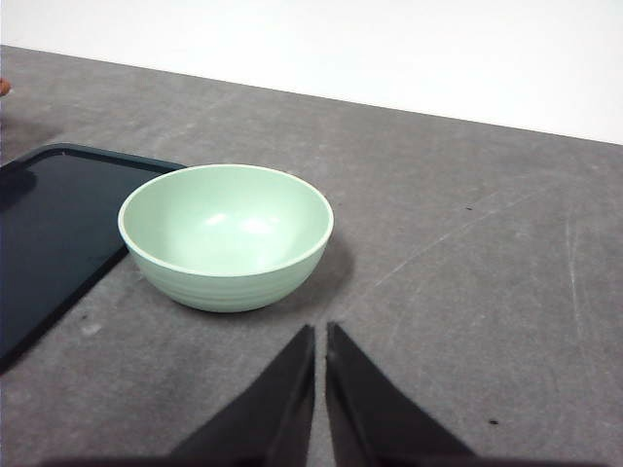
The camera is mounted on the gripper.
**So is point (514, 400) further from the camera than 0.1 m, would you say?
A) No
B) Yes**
B) Yes

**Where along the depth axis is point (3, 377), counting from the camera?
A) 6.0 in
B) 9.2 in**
B) 9.2 in

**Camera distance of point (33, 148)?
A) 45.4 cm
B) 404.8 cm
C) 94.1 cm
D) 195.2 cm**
A) 45.4 cm

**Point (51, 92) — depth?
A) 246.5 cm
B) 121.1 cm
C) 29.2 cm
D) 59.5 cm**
D) 59.5 cm

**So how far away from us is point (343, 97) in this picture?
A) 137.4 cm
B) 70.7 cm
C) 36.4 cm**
B) 70.7 cm

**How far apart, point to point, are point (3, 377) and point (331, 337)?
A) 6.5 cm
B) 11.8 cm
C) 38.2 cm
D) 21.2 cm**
D) 21.2 cm

